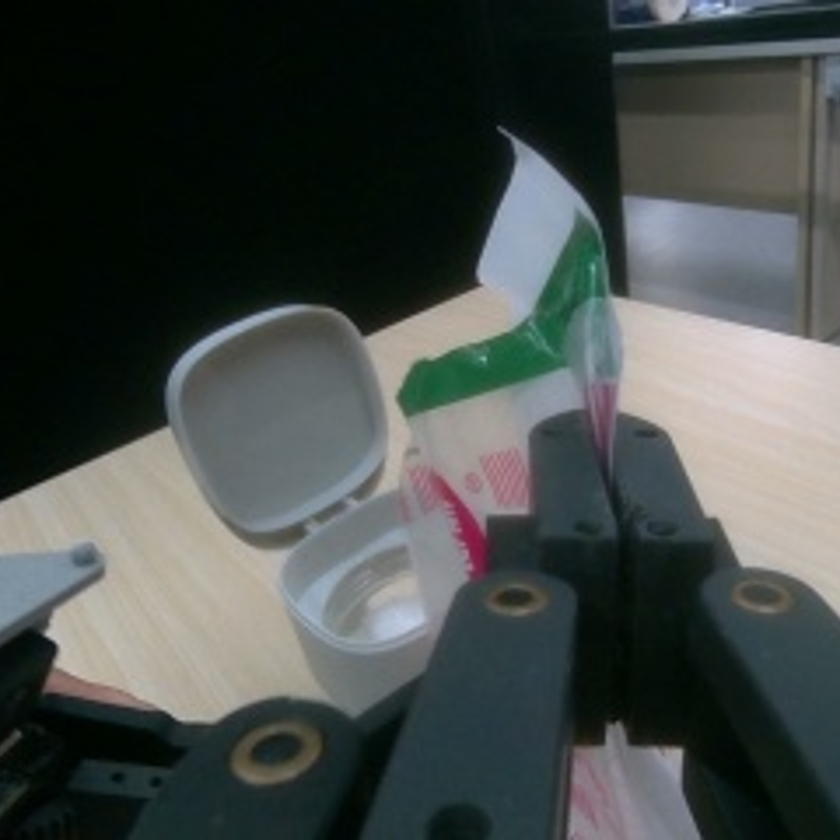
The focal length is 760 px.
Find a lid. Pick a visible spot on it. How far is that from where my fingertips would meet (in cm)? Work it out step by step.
Where the fingertips would meet: pixel (580, 464), depth ≈ 11.2 cm
Lid: pixel (278, 418), depth ≈ 27.5 cm
Ahead = object depth − fingertip depth = 27.5 − 11.2 = 16.3 cm
Right of the fingertips ≈ -9.6 cm
Down from the fingertips ≈ -0.7 cm
Distance = √(ahead² + right² + down²) = √(16.3² + (-9.6)² + (-0.7)²) = 18.9 cm
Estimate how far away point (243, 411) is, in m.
0.265
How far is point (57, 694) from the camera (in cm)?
20.3
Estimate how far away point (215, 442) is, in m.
0.259
